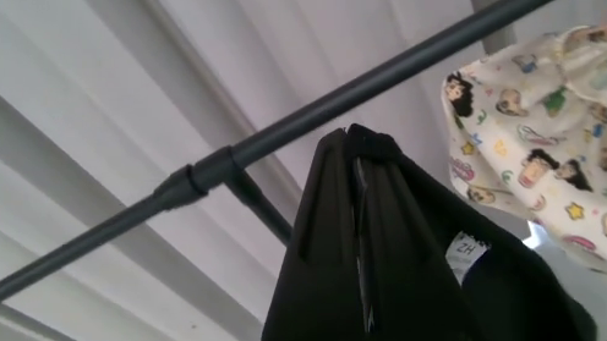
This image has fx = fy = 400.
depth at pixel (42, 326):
1225 millimetres
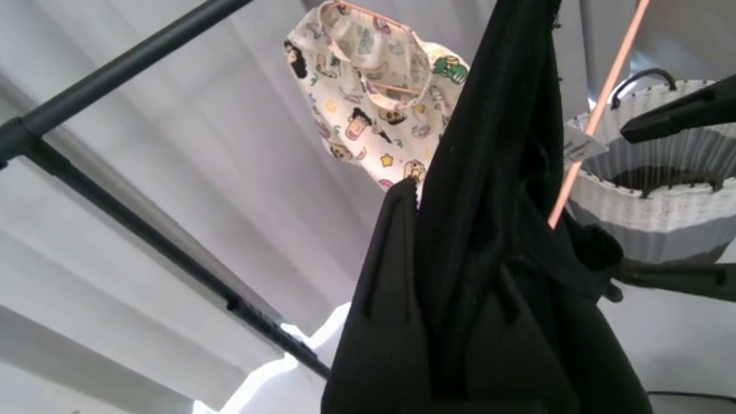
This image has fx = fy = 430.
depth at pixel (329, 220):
1307 millimetres
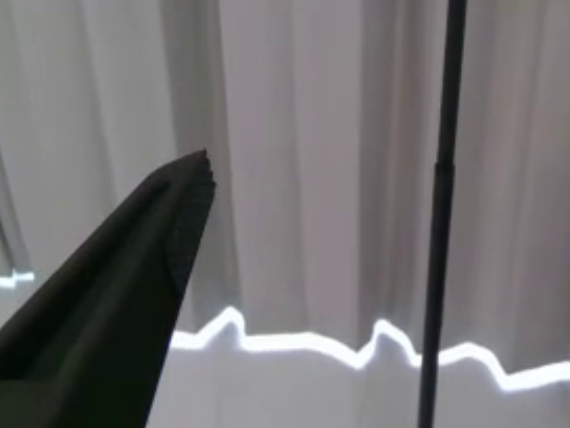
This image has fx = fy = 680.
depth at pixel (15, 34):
1399 millimetres
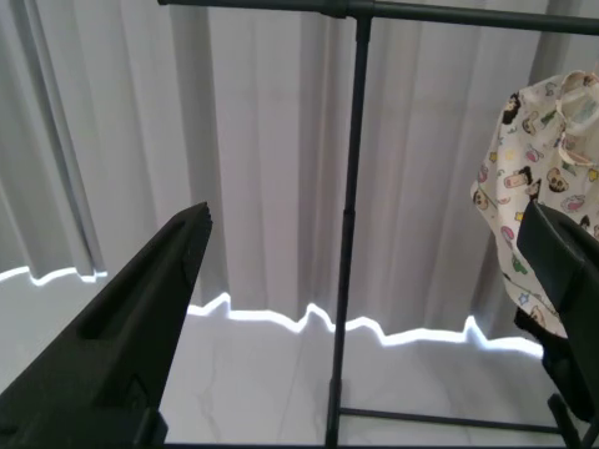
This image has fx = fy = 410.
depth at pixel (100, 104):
1294 millimetres
